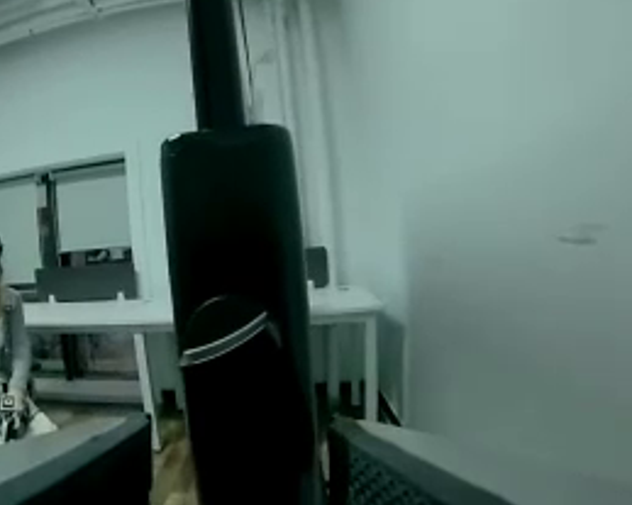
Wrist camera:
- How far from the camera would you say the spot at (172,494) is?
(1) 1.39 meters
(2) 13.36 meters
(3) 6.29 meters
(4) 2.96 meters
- (1) 1.39 meters
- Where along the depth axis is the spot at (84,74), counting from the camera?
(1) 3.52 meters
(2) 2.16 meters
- (2) 2.16 meters
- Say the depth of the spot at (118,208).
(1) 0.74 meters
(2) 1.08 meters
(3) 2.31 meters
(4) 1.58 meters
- (3) 2.31 meters
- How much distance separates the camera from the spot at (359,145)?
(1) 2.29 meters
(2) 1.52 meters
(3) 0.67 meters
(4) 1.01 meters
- (1) 2.29 meters
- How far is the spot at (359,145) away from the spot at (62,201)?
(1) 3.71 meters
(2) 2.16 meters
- (2) 2.16 meters
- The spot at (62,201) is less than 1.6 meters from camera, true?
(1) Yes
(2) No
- (2) No
